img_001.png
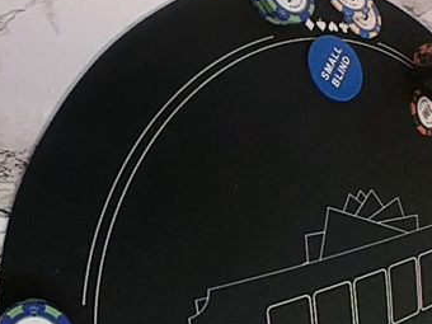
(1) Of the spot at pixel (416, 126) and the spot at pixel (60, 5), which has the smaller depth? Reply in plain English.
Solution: The spot at pixel (60, 5) is closest.
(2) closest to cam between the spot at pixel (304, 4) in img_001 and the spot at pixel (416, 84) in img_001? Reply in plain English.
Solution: The spot at pixel (304, 4) in img_001 is in front.
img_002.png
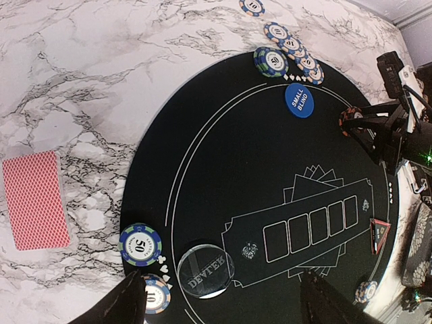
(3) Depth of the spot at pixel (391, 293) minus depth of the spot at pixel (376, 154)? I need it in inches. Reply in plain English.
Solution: 4.0 inches farther.
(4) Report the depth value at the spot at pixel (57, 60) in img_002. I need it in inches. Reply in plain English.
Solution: Looks like 7.4 inches.
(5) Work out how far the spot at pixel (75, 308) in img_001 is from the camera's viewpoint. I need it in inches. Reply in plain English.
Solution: It's 8.1 inches away.
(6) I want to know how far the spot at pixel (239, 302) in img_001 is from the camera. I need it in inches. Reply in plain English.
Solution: Close to 9.6 inches.
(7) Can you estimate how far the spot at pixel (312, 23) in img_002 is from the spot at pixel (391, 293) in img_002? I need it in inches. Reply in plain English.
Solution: Best guess: 22.9 inches.
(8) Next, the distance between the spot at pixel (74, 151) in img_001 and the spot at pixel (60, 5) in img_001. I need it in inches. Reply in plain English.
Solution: Best guess: 3.4 inches.
